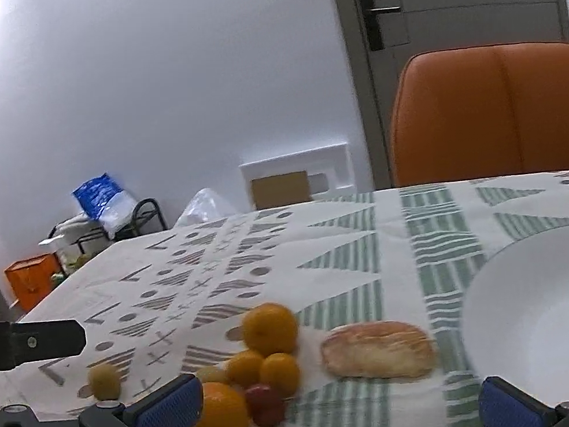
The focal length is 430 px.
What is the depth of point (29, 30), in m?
1.481
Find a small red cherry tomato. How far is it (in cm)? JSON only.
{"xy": [264, 404], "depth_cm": 22.4}
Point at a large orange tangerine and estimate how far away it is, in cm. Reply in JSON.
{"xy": [218, 421], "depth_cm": 20.2}
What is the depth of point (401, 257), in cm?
35.6
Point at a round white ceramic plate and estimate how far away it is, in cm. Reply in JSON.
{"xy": [529, 310], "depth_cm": 24.4}
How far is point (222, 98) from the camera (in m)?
1.618
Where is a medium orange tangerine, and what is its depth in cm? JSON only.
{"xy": [270, 327], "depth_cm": 26.6}
